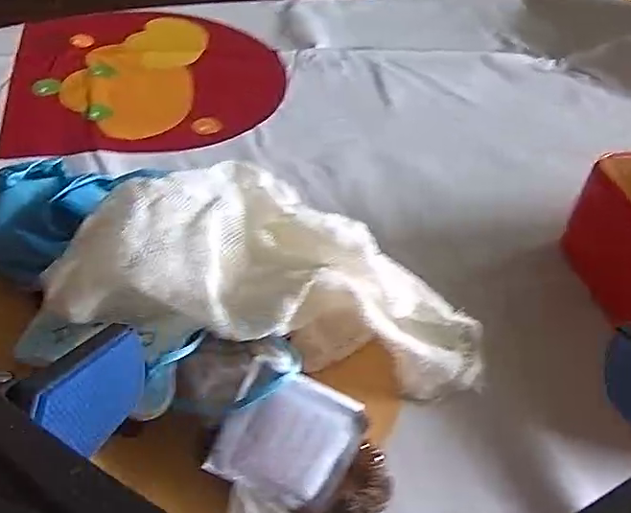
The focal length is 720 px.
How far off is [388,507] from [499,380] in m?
0.097

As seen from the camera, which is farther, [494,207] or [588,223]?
[494,207]

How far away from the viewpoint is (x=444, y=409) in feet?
1.089

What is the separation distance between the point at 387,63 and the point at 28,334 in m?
0.388

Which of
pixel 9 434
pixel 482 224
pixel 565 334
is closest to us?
pixel 9 434

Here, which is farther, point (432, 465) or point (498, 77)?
point (498, 77)

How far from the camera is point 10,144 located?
0.438m

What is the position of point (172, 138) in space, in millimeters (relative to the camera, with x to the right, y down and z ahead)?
(-96, -77, 469)

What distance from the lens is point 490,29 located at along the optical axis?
26.75 inches

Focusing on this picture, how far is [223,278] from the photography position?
0.300m

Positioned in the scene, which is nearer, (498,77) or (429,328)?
(429,328)

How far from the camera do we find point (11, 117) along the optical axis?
461 millimetres

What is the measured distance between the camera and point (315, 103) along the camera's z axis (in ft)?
1.740

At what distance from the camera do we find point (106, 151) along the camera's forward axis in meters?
0.449

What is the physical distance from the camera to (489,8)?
72.1cm

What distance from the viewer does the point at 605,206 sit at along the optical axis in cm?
38.8

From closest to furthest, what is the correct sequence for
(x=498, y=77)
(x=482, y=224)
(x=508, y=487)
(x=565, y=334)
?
1. (x=508, y=487)
2. (x=565, y=334)
3. (x=482, y=224)
4. (x=498, y=77)

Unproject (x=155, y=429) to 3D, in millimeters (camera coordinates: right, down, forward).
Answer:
(-70, 76, 303)

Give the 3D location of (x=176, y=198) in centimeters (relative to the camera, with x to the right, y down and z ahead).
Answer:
(-6.1, -2.4, 31.0)

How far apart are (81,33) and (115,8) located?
119.2cm

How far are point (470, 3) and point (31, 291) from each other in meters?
0.561

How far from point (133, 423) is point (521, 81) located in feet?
1.507

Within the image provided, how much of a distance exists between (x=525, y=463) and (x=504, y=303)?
0.108m
